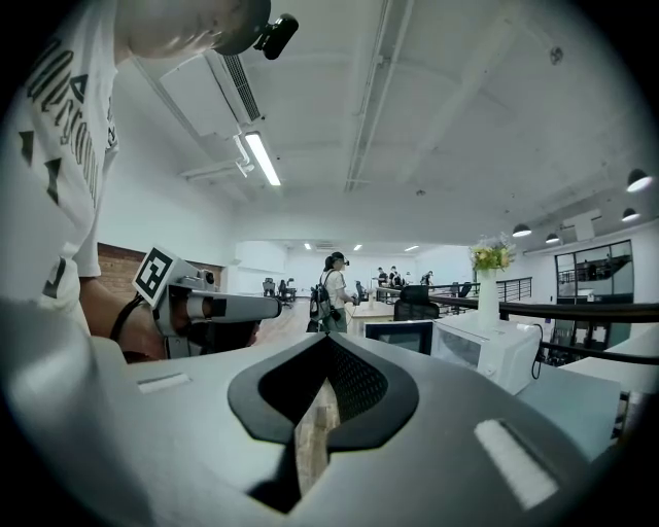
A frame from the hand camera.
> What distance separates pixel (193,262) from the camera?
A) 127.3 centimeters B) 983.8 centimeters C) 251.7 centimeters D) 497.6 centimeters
C
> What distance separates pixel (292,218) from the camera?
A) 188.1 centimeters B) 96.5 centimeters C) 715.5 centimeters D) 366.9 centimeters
D
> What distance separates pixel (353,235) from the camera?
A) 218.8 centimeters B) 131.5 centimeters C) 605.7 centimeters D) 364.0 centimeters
D
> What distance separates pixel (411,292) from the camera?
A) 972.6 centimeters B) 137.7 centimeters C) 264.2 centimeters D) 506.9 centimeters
B
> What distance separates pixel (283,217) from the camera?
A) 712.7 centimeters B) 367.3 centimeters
B
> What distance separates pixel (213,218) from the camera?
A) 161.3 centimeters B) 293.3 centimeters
B
